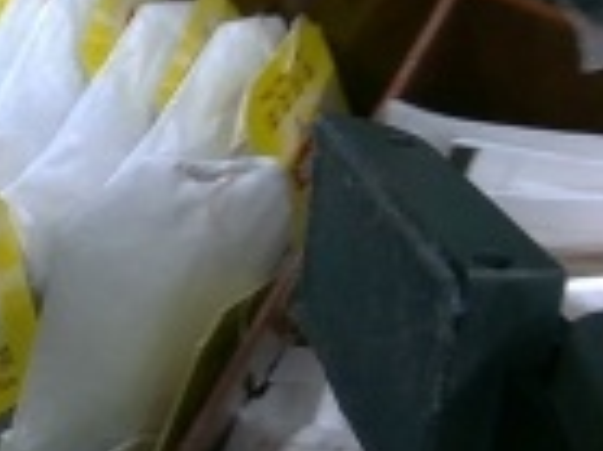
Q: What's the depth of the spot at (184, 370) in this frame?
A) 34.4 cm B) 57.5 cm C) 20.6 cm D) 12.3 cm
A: D
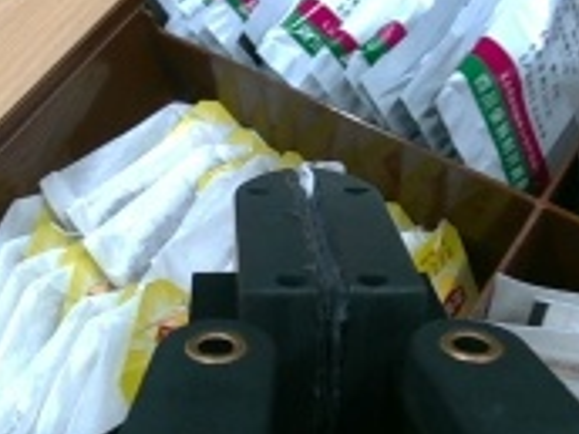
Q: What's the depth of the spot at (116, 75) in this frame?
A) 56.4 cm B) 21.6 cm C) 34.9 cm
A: B
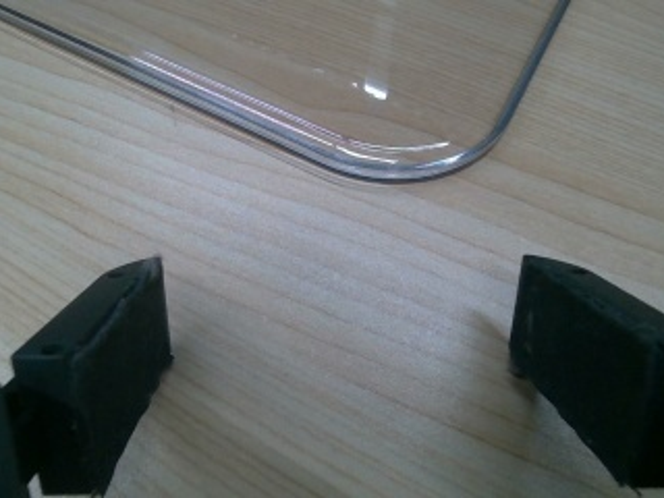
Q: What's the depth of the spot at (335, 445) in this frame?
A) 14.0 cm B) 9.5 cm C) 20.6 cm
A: B
